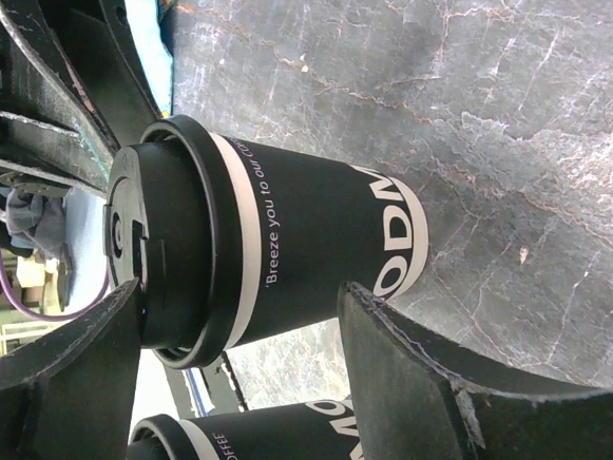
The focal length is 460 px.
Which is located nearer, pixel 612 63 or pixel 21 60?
pixel 612 63

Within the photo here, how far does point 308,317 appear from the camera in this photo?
6.44 inches

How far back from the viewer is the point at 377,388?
0.109 metres

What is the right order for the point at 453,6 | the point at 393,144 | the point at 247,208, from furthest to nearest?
the point at 393,144, the point at 453,6, the point at 247,208

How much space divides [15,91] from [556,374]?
23.8 cm

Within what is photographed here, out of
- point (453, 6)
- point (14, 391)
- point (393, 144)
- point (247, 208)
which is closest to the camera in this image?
point (14, 391)

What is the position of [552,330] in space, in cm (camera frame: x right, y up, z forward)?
(8.4, -3.5, 16.7)

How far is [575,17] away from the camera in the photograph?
161 millimetres

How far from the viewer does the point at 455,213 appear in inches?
7.72

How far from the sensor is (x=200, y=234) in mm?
132

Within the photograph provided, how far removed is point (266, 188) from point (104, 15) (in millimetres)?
119

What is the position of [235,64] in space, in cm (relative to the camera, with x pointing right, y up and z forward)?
(-5.3, 12.2, 33.5)

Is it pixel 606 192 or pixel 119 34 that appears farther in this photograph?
pixel 119 34

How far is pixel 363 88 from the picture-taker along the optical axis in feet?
0.772

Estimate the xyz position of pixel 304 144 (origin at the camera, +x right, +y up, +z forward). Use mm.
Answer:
(-2, 51, 273)

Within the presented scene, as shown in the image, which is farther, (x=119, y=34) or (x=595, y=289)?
(x=119, y=34)

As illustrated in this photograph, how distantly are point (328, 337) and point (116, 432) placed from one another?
0.167m

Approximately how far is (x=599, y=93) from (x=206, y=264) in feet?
0.440

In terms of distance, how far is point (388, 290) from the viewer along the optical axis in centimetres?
19.6

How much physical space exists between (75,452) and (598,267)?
0.519 ft

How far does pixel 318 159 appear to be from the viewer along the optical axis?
18.3cm

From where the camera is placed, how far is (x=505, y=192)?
0.589 feet

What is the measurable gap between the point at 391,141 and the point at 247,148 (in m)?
0.089
